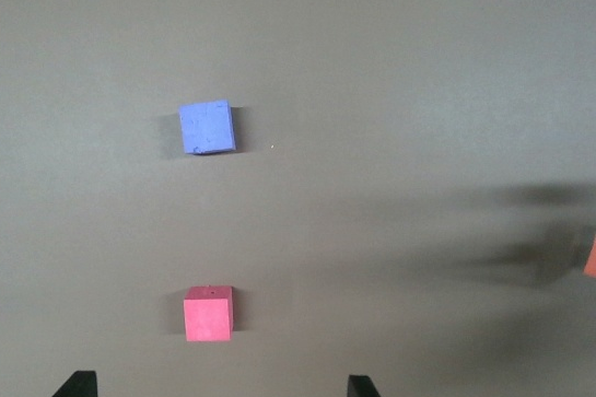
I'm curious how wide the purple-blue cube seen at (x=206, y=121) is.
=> 0.061 m
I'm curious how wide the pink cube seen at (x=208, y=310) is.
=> 0.065 m
